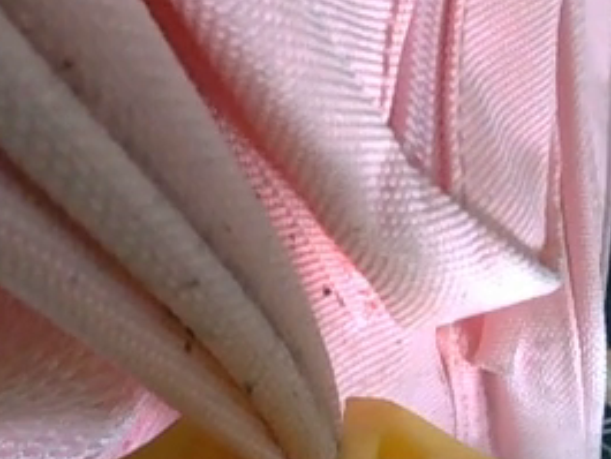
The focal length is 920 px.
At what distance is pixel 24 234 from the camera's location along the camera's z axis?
6.8 centimetres

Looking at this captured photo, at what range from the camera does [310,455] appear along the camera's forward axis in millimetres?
79

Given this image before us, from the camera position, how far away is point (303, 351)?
0.080 meters

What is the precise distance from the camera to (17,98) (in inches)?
2.53

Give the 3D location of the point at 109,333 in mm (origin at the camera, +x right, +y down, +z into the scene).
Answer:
(-16, 8, 73)

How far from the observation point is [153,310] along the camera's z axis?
75 millimetres

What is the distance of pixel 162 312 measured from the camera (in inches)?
2.99

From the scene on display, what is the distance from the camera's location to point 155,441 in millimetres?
84

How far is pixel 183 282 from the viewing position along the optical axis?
0.242 ft

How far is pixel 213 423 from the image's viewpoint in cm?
8.0
